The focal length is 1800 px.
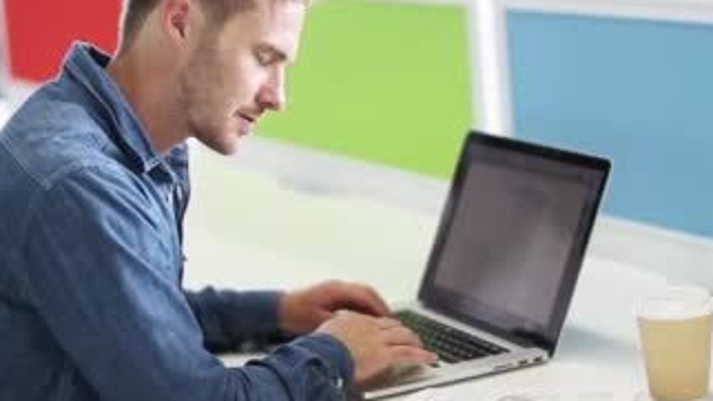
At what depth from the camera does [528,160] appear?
2207 millimetres

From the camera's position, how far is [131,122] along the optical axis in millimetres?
1850

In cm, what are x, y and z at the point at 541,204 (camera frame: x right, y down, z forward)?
(22, 1, 216)

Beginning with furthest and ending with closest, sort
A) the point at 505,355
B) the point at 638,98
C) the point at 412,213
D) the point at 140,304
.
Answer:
the point at 412,213, the point at 638,98, the point at 505,355, the point at 140,304

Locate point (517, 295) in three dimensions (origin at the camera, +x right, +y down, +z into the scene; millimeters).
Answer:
(193, 114, 2157)

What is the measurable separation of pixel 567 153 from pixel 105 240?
2.13ft

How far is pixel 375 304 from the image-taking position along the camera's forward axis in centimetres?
219

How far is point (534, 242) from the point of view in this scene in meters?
2.15

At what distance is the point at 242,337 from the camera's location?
2194 millimetres

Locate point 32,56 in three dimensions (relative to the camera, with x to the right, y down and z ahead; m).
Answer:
(-0.78, -0.35, 4.34)

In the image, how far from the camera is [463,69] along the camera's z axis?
2.77 m

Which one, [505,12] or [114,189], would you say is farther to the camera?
[505,12]

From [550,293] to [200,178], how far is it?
1.42 m

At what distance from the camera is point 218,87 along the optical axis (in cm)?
183

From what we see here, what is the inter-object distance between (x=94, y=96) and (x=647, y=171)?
0.89m

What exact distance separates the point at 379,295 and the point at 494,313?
0.52ft

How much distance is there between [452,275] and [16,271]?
0.72 metres

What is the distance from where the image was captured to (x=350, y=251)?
2695mm

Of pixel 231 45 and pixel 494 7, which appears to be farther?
pixel 494 7

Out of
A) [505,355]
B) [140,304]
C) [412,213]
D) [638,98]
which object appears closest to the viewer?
[140,304]

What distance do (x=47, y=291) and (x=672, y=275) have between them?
100 cm

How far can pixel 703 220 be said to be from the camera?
2347 millimetres

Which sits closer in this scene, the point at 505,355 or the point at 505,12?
the point at 505,355
